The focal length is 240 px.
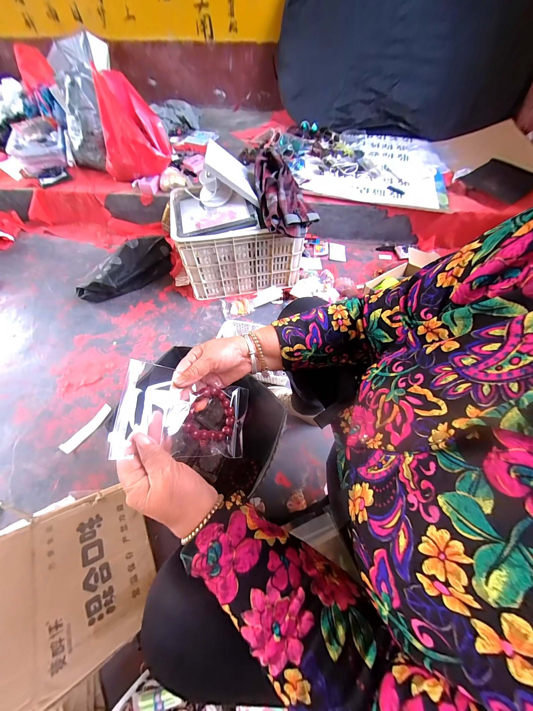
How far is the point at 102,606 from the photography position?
44.8 centimetres

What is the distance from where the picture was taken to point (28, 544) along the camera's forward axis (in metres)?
0.464

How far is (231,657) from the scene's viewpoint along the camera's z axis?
0.233m

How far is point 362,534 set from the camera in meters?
0.217

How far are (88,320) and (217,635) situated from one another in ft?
3.816

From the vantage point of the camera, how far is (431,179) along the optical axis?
1.224 metres

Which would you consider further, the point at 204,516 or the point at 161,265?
the point at 161,265

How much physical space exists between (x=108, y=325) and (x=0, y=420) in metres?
0.471

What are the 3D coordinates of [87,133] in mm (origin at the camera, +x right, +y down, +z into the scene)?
(-929, -1150, 1231)

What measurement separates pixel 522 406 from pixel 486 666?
143 millimetres

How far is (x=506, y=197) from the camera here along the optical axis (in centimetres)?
117.6

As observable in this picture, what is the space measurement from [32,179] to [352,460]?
2048 millimetres

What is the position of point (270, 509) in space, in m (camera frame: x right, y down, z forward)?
(0.012, 0.432, 0.664)

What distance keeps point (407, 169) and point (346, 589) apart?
70.35 inches

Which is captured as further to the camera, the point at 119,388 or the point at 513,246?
the point at 119,388

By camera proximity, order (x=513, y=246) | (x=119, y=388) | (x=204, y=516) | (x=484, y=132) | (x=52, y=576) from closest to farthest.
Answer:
(x=513, y=246)
(x=204, y=516)
(x=52, y=576)
(x=119, y=388)
(x=484, y=132)

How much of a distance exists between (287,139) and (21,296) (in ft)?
5.405

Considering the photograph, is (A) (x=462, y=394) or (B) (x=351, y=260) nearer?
(A) (x=462, y=394)

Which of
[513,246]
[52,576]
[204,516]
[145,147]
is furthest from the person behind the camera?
[145,147]

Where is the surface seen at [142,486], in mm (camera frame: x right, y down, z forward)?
(-122, 128, 232)

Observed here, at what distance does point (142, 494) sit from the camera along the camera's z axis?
0.744 feet

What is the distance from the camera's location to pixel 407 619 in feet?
0.566

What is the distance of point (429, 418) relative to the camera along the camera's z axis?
20.0 cm
